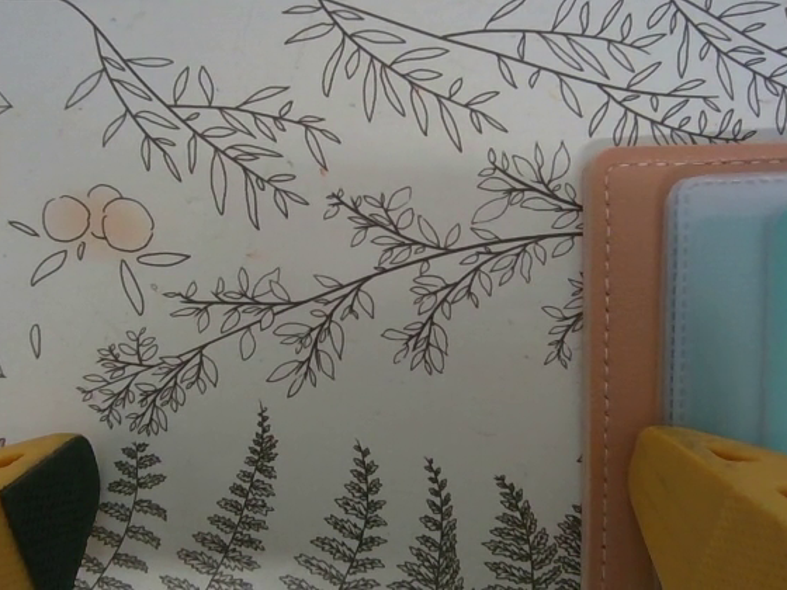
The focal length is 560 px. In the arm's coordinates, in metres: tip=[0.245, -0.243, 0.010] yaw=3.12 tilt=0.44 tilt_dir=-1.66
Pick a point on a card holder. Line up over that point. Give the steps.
Card holder: at (731, 239)
Spot straight below the gripper: (360, 451)
Gap right in the picture ≈ 0.063 m
Gap up in the picture ≈ 0.036 m
Picture right, in the arm's axes = (cos(yaw), sin(yaw)) = (cos(3.12), sin(3.12)) = (-1.000, 0.022)
Picture up, in the arm's axes = (-sin(yaw), cos(yaw)) = (-0.022, -1.000)
Move = gap right * picture right + gap up * picture up = 0.063 * (-1.000, 0.022) + 0.036 * (-0.022, -1.000) = (-0.064, -0.035) m
Goal = tip + move = (0.245, -0.243) + (-0.064, -0.035) = (0.181, -0.278) m
Distance to move = sqrt((-0.064)^2 + (-0.035)^2) = 0.073 m
Lined up to begin with (within 0.02 m)? 0.073 >= 0.02, so no
